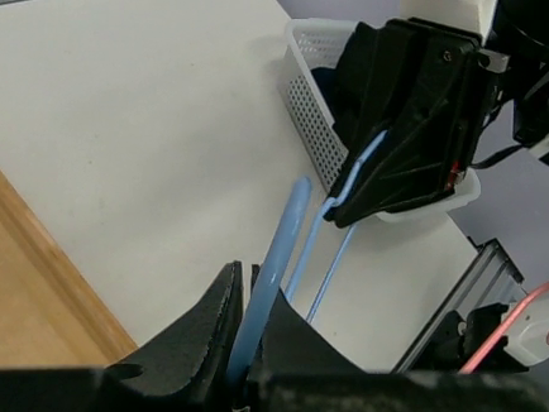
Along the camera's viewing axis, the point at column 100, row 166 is 0.604 meters out.
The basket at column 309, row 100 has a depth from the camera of 0.765 meters.
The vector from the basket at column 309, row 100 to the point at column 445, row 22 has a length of 0.474 meters.
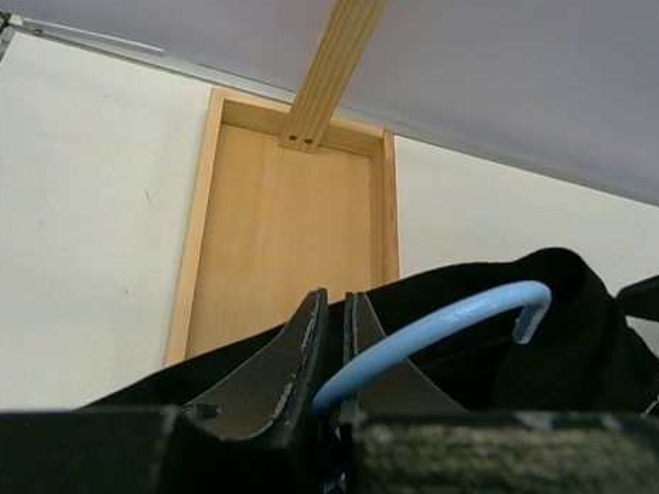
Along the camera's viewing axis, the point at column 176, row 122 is 0.688 meters out.
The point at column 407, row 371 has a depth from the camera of 0.091 meters.
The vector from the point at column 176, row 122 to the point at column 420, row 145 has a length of 0.341 meters.
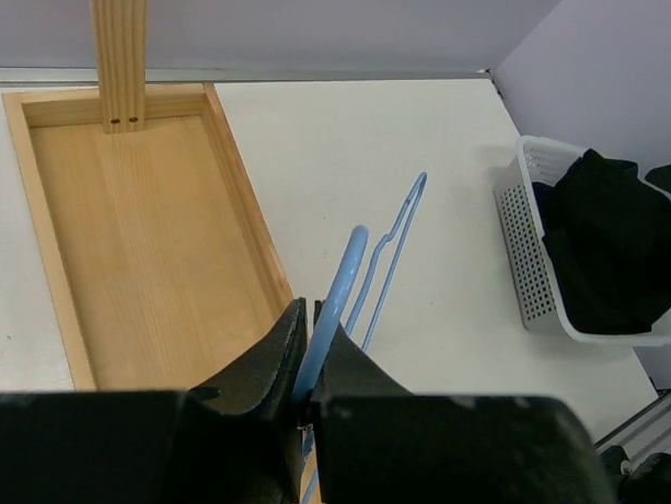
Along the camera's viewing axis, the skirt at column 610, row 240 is 0.636 meters out.
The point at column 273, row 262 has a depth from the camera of 0.514 meters.
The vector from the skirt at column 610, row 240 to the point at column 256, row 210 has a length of 0.515 meters.
